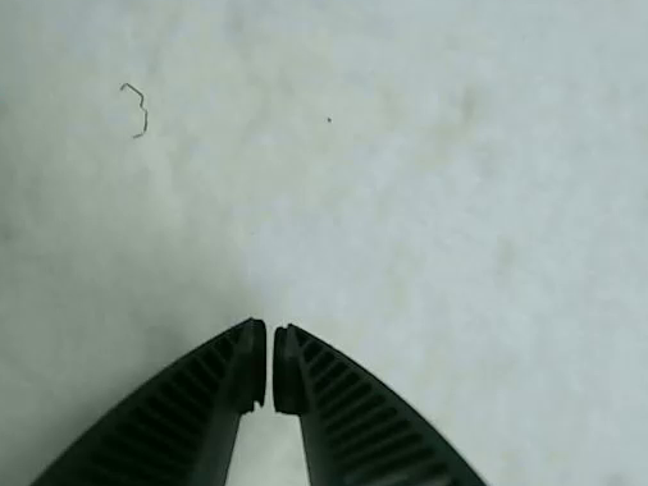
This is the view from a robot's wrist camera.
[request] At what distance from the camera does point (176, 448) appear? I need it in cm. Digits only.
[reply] 9.2
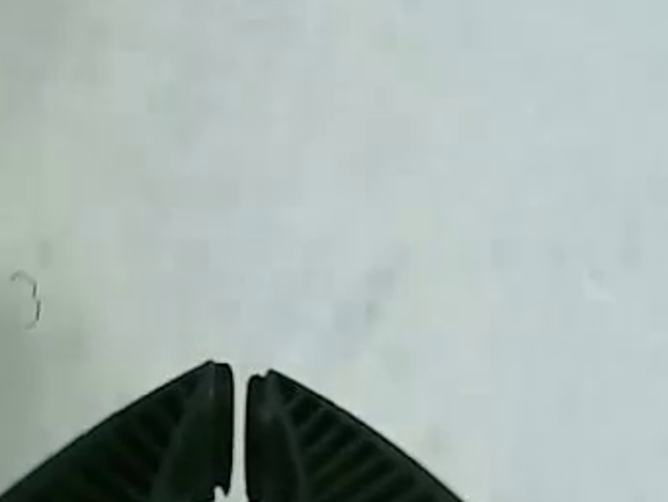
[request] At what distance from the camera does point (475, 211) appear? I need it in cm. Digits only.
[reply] 23.1
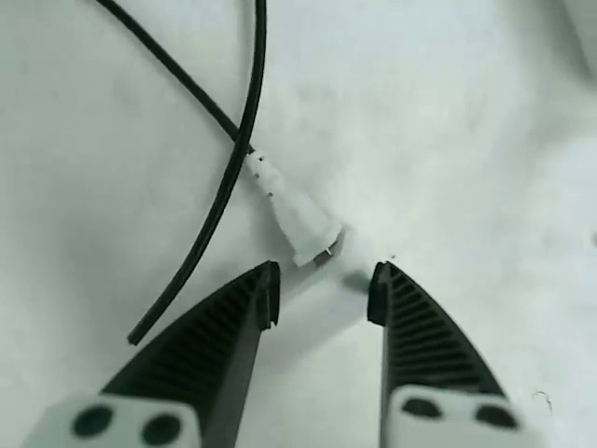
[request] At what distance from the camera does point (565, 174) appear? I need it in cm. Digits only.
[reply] 14.3
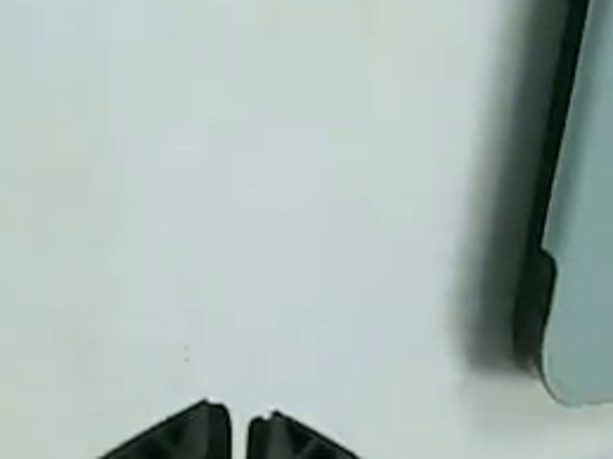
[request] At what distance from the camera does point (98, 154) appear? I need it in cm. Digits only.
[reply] 17.3
